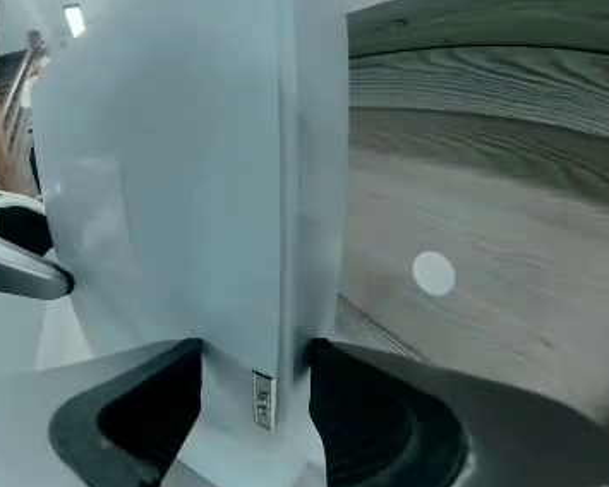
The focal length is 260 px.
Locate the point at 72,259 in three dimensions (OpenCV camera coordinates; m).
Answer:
(-0.146, 0.014, 0.126)

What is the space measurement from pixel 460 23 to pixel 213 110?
15.5cm

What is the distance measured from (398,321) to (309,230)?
0.307 m

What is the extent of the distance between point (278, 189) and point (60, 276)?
0.590ft

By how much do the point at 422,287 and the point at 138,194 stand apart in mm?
301

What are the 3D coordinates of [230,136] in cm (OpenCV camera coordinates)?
(-2.0, -3.0, 6.7)

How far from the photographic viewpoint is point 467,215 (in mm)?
233

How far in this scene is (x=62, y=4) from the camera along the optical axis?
1.468 meters

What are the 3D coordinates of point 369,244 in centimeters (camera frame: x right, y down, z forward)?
(8.6, 0.2, 34.3)

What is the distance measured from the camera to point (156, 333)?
10.9cm

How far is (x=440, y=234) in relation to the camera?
0.860 ft

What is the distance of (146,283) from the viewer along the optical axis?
10.2cm

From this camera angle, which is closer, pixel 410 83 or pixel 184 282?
pixel 184 282

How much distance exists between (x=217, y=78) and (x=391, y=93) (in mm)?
225

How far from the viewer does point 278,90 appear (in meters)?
0.058

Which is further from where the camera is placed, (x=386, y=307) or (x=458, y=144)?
(x=386, y=307)

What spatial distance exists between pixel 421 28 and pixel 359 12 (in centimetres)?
5.1

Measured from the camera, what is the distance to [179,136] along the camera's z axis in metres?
0.074

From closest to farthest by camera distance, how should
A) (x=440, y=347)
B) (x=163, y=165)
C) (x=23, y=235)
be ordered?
(x=163, y=165) < (x=23, y=235) < (x=440, y=347)

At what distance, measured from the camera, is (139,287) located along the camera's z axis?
105 millimetres

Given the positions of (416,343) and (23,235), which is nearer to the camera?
(23,235)

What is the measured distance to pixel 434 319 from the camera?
295mm

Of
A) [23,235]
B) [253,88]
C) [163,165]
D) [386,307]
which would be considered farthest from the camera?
[386,307]
